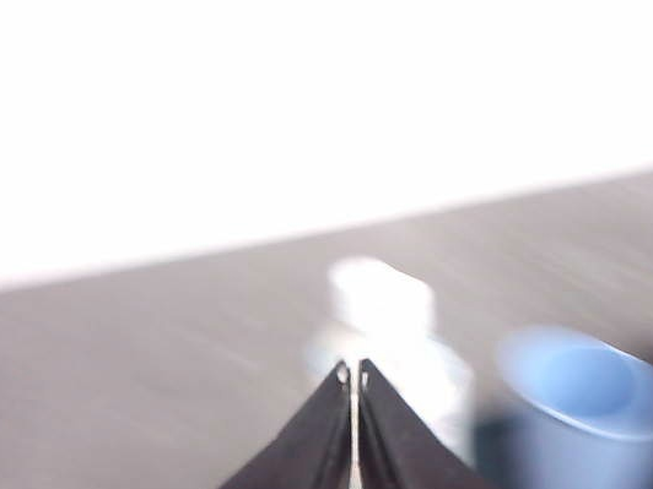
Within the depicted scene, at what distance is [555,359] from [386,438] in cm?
31.1

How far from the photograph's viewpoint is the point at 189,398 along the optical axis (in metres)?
0.480

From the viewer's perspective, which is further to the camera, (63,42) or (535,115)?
(535,115)

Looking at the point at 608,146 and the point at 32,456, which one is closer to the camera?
the point at 32,456

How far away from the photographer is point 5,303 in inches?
24.33

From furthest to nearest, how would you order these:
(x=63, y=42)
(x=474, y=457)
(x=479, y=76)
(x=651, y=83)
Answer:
(x=651, y=83), (x=479, y=76), (x=63, y=42), (x=474, y=457)

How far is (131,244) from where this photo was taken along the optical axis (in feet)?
2.376

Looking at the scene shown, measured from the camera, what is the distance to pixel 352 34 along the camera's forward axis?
0.666m

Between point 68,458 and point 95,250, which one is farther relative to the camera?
point 95,250

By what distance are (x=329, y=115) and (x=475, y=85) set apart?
0.202 metres

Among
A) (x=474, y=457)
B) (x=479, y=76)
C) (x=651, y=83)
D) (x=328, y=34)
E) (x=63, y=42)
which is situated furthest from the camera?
(x=651, y=83)

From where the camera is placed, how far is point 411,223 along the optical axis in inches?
29.60

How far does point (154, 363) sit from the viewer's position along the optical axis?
0.520 metres

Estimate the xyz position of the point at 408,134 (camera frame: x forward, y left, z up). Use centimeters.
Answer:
(74.7, -11.0, 14.9)

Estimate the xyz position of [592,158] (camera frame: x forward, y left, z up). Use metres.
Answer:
(0.833, -0.405, 0.131)

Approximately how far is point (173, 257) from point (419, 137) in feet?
1.173

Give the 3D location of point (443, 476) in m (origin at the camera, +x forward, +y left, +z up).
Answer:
(0.077, -0.016, -0.032)

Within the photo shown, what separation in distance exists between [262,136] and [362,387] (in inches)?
24.43

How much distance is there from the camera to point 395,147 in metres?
0.751

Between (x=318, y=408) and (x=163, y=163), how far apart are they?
0.636 metres

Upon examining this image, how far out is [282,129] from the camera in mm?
703

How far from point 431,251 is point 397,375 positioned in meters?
0.385

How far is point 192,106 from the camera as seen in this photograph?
66.2 cm
